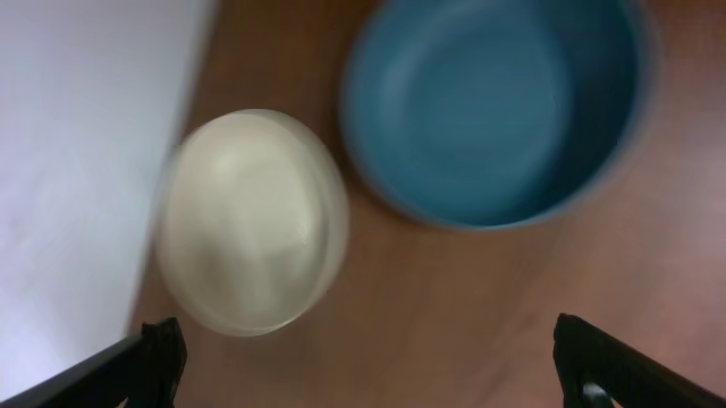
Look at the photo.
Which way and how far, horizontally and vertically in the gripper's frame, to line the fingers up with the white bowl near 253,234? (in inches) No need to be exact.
Left 4 inches, down 5 inches
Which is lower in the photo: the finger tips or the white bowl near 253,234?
The finger tips
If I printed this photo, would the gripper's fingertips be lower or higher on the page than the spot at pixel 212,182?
Lower
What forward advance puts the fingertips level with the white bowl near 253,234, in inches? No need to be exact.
10 inches
